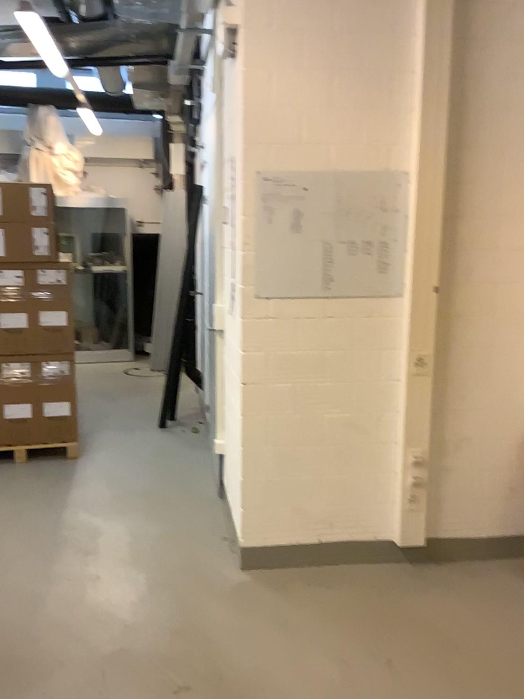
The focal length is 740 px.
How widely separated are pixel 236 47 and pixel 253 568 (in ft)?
7.54

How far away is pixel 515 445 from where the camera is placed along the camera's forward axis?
3.58 m

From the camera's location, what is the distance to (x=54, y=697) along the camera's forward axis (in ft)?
8.14

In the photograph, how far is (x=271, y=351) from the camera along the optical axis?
3.33 meters

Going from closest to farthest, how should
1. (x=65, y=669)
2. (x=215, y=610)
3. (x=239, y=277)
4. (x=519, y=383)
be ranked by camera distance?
(x=65, y=669), (x=215, y=610), (x=239, y=277), (x=519, y=383)

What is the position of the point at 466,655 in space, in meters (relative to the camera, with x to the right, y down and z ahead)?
(0.77, 1.15, 2.79)

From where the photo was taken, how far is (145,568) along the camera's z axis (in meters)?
3.48

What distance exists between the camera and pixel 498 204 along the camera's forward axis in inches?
133

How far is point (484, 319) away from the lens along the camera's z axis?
3.46 m

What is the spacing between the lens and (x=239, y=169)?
322cm

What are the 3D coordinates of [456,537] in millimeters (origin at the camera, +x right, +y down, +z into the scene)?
(946, 911, 3624)

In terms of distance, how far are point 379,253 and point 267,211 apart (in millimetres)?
534

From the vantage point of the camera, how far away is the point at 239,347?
10.9 feet

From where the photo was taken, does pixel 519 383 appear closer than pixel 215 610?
No

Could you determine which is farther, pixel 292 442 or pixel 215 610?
pixel 292 442

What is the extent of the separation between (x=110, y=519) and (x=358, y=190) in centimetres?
221

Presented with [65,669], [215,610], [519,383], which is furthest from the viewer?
[519,383]

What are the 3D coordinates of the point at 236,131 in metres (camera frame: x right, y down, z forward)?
(-0.11, -0.93, 3.20)

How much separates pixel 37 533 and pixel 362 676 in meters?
1.97

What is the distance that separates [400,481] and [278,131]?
1.66 metres

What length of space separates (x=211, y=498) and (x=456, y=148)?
2.39 m

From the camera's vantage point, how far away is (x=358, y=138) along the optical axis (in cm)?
324
